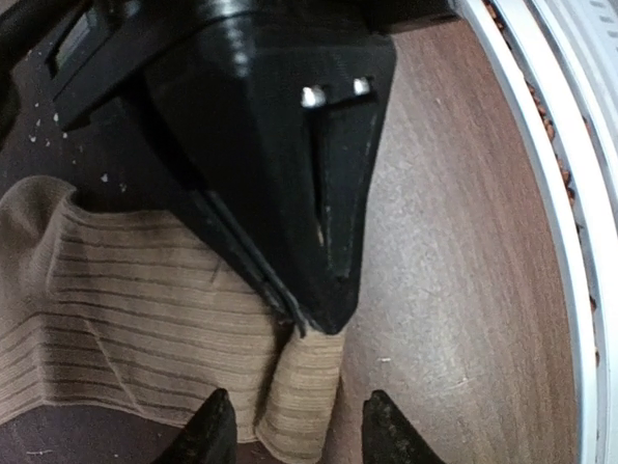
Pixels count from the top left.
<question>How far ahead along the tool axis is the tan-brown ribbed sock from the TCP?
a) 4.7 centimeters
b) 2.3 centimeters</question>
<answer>b</answer>
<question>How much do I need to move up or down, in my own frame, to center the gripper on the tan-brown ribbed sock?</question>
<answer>up by 1.4 centimeters</answer>
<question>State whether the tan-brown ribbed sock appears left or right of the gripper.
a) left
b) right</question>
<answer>a</answer>
